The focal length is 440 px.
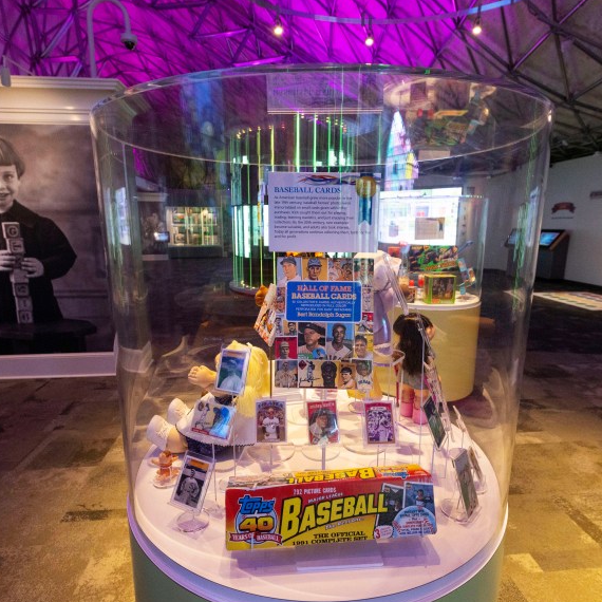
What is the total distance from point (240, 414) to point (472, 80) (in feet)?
3.85

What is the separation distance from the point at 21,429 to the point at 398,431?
10.2 ft

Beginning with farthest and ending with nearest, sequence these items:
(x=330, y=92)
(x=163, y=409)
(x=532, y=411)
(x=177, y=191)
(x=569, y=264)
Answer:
(x=569, y=264) > (x=532, y=411) > (x=163, y=409) > (x=177, y=191) > (x=330, y=92)

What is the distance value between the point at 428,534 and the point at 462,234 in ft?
7.40

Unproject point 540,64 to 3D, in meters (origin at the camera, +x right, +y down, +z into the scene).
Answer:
(4.64, -4.58, 8.63)

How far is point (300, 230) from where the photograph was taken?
45.2 inches

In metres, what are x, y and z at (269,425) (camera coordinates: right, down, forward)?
(-0.10, 0.38, 1.35)

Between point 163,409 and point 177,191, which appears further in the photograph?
point 163,409

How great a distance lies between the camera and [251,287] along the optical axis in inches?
78.0

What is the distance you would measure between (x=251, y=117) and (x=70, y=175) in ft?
12.1

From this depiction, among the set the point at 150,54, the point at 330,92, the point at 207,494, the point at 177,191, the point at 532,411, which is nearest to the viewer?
the point at 330,92

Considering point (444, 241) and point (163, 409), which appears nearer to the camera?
point (163, 409)

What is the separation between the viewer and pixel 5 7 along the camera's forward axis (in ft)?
41.5

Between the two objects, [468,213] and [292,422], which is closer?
[292,422]

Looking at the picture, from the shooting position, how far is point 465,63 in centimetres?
1031

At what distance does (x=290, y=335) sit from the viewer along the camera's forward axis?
4.10 feet

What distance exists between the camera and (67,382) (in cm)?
444

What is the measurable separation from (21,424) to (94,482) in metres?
1.27

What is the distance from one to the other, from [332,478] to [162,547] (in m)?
0.49

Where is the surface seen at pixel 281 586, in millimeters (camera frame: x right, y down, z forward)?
(-45, 658, 1008)

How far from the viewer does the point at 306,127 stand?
1.58m

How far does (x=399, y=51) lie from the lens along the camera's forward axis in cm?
1113

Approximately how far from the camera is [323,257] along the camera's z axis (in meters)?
1.20
